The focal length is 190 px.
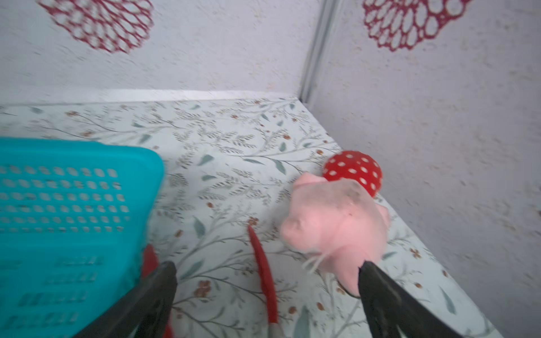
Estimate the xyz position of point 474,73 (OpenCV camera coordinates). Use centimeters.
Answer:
(27.1, -11.2, 24.9)

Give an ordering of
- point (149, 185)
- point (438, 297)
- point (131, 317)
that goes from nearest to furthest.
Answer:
point (131, 317) < point (149, 185) < point (438, 297)

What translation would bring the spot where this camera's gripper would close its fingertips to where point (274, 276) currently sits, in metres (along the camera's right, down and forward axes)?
(0.007, 0.069, 0.122)

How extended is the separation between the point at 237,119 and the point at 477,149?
1.324 ft

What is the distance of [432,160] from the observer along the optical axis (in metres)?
0.31

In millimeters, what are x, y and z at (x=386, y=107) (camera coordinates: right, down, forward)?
(230, -103, 368)

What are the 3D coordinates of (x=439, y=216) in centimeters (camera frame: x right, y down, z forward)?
(27.7, 8.0, 30.6)

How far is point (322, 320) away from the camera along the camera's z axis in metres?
0.20

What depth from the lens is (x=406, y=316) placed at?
0.06m

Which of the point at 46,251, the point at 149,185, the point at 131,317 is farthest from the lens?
the point at 46,251

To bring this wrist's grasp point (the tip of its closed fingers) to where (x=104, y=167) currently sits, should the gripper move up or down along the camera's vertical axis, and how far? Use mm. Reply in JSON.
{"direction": "up", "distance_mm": 48}

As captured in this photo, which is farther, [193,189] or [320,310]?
[193,189]

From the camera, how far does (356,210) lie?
19.8 centimetres

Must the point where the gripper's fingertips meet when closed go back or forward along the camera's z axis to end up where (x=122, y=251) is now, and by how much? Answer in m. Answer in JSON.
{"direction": "forward", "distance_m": 0.033}

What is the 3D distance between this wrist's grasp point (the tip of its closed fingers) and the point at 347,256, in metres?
0.11

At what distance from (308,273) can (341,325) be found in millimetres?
53

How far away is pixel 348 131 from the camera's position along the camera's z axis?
46.7 cm

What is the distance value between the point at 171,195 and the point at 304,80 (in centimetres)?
47.6

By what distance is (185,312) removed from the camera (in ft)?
0.60

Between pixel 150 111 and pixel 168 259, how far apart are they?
0.31 m

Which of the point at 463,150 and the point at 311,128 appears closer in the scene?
the point at 463,150

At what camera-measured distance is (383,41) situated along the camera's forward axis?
0.36 metres

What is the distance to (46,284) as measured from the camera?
179 millimetres

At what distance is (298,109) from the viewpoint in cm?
50.3

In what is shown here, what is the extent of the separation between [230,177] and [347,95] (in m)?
0.34

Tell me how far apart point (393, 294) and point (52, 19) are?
0.58 metres

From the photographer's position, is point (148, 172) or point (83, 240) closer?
point (148, 172)
